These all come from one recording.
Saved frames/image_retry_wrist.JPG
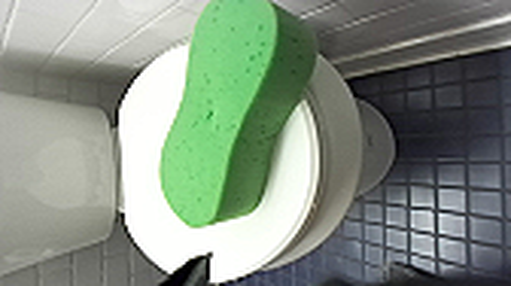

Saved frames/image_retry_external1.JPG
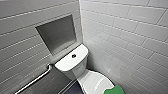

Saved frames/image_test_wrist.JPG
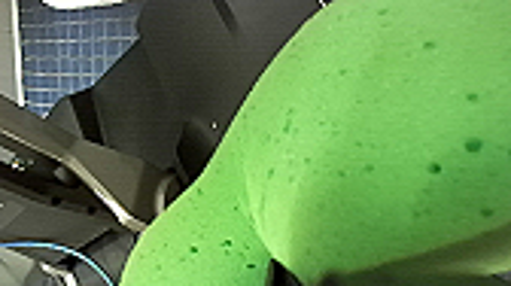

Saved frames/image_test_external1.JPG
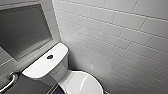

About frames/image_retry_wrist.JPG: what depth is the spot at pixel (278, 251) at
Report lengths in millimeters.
around 280 mm
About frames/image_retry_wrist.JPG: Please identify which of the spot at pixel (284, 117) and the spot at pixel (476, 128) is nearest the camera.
the spot at pixel (284, 117)
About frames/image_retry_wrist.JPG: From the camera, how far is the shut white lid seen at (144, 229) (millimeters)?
around 475 mm
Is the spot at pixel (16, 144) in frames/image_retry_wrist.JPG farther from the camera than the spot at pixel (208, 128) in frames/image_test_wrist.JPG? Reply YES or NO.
YES
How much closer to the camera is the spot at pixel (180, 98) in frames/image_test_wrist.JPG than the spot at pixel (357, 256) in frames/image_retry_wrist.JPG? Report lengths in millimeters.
320 mm
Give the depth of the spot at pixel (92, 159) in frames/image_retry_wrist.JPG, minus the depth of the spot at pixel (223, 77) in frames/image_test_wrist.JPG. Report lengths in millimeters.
266 mm
